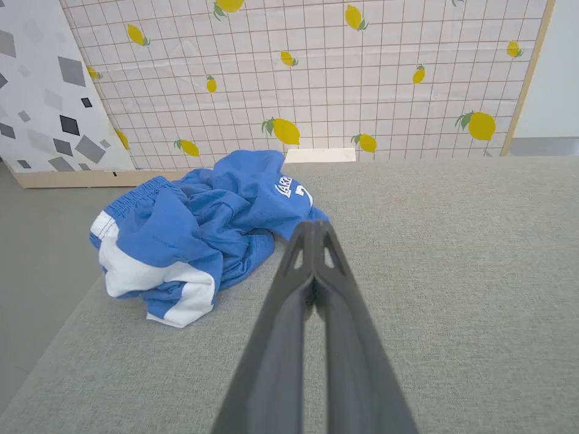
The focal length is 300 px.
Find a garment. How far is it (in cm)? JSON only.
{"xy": [182, 237], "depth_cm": 23.8}
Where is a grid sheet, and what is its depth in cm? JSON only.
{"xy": [350, 90], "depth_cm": 84.9}
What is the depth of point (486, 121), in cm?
86.2
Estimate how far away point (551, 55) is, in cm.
89.7
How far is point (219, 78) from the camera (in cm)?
85.9
